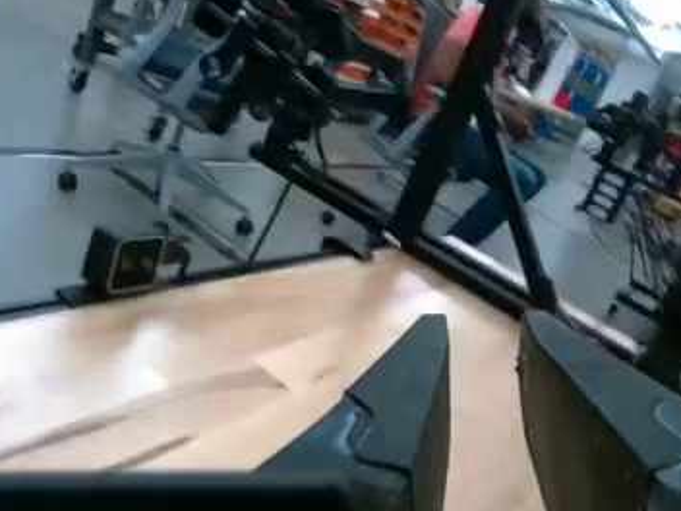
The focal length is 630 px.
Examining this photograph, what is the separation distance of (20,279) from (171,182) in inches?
33.60

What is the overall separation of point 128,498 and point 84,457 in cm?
34.0

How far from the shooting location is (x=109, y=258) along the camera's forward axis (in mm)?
463

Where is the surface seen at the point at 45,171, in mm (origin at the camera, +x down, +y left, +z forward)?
(-320, 1102, 2506)

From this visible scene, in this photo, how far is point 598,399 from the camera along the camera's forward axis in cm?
7.1

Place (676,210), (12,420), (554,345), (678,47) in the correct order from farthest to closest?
(678,47) → (676,210) → (12,420) → (554,345)

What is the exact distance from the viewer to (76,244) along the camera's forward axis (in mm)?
2102

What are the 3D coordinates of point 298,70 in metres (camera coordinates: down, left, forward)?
(-0.236, 0.051, 0.810)

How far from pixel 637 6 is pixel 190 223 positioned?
3381mm

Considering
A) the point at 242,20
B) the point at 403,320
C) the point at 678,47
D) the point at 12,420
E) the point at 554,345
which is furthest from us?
the point at 678,47

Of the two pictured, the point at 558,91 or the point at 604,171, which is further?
the point at 558,91

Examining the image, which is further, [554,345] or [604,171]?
[604,171]

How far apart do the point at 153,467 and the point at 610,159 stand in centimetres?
226.2

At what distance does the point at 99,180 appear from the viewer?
2.612 m

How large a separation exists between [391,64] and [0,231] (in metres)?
1.470

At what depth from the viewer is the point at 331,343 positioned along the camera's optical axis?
0.542 m

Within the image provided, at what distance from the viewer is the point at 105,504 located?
37 mm

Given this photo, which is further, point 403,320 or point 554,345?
point 403,320

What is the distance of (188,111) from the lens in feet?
6.862

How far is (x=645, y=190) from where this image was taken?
2.199 meters

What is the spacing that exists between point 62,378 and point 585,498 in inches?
14.52

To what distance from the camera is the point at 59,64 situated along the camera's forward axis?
3601 millimetres

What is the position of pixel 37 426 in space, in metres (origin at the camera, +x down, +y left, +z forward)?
(0.089, 0.157, 0.350)
